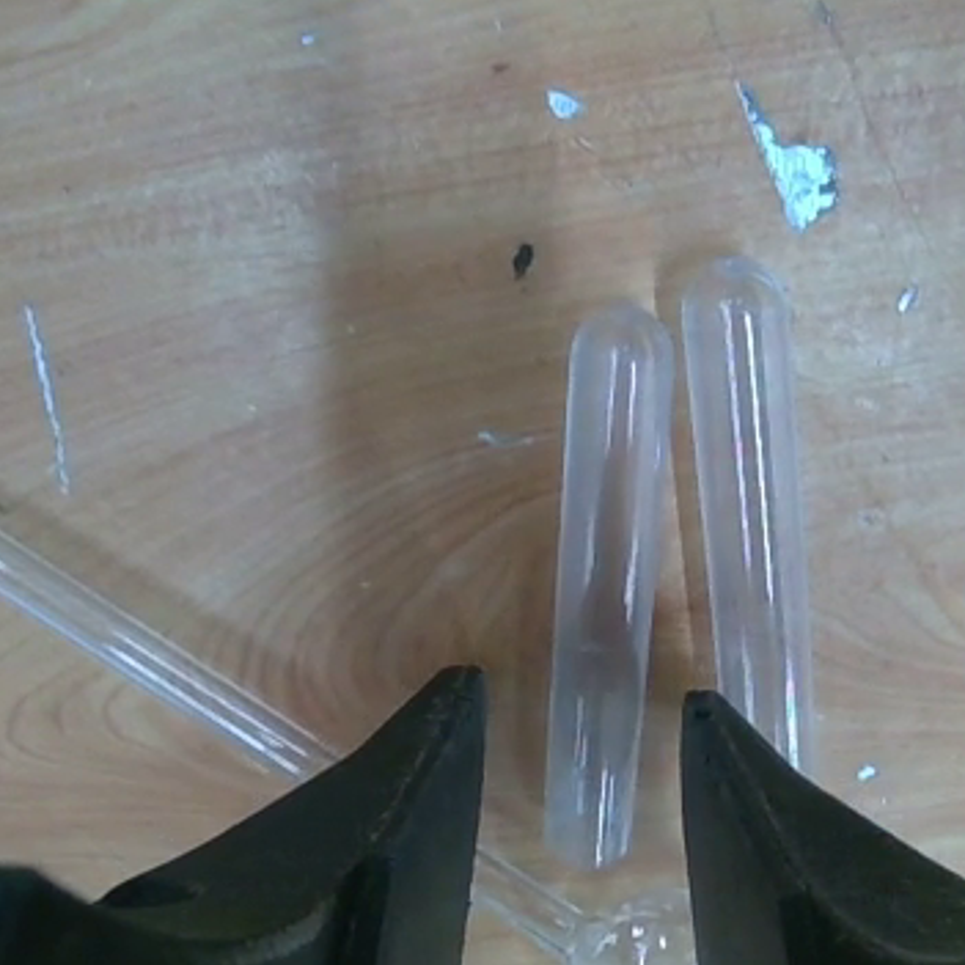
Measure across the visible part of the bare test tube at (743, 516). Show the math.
Real size ≈ 1.3 cm
Edges: (703, 519), (802, 512)
Apparent size = sqrt((802 - 703)^2 + (519 - 512)^2) = 99 px
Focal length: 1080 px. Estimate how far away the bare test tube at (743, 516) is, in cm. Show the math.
Depth = focal length * real size / apparent size = 1080 * 1.3 / 99 = 14.2 cm
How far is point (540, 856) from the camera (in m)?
0.164
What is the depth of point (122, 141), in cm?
11.9
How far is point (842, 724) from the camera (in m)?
0.158
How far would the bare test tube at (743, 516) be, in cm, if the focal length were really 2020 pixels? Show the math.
Depth = focal length * real size / apparent size = 2020 * 1.3 / 99 = 26.5 cm
